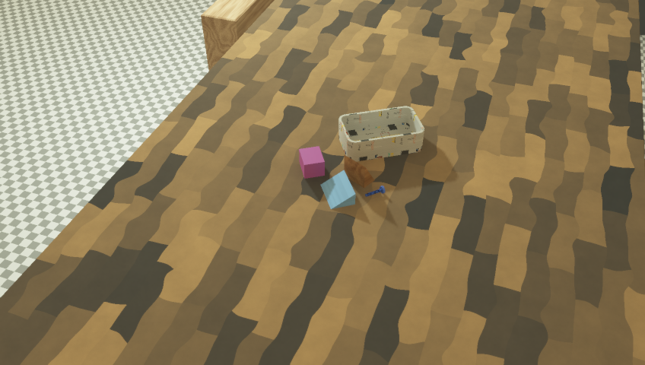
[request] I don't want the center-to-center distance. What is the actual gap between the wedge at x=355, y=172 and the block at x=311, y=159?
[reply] 37 millimetres
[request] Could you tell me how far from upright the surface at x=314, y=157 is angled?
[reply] 90°
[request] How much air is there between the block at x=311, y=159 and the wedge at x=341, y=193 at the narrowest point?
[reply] 23 millimetres
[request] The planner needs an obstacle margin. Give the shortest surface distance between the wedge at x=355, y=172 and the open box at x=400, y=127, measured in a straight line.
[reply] 20 millimetres
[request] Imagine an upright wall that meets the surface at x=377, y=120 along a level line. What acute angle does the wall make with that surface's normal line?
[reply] 90°
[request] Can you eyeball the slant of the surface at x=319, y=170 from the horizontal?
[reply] 90°
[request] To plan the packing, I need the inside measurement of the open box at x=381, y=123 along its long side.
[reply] 149 millimetres
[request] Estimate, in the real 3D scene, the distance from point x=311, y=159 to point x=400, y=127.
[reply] 236 millimetres
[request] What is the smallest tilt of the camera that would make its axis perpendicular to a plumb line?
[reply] 42°
